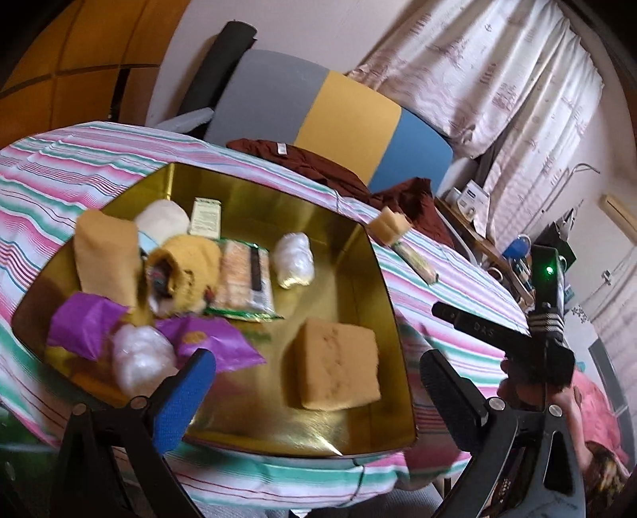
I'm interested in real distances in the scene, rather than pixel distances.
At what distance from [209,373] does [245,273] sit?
0.396 feet

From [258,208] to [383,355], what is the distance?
0.766 feet

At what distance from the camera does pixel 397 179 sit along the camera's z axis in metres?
1.046

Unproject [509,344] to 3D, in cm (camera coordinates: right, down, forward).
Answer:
(15.3, 5.2, 14.4)

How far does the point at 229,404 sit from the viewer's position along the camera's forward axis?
0.148 metres

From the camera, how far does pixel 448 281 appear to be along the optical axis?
49.3cm

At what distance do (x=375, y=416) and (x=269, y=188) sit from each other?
277 mm

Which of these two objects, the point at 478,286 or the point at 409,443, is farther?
the point at 478,286

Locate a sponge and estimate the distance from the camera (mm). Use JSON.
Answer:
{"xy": [338, 369], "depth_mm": 165}

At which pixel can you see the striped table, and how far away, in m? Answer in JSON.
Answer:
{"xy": [458, 279], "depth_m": 0.543}

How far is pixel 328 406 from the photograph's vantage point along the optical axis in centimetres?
15.0

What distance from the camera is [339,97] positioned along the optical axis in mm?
822

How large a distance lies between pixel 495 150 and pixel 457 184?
15.45 inches

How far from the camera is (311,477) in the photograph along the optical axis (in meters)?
0.132

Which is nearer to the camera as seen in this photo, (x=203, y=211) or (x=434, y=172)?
(x=203, y=211)

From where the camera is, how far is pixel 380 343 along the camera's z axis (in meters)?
0.211

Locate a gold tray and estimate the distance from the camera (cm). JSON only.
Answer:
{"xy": [378, 280], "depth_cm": 24.7}

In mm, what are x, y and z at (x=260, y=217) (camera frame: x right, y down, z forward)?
(-74, -81, 314)

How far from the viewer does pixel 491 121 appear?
2.836 ft

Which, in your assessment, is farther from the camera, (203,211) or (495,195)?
(495,195)
